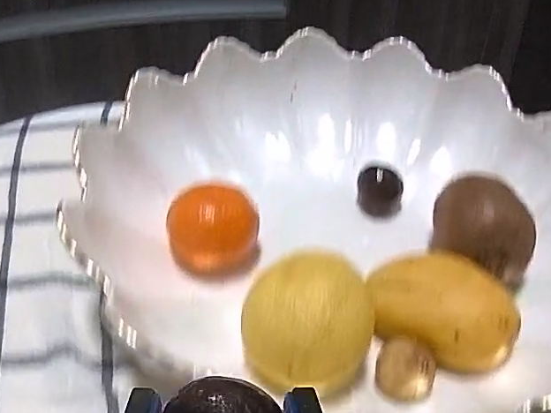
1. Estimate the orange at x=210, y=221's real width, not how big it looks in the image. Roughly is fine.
2 in
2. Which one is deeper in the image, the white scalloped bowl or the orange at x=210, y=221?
the white scalloped bowl
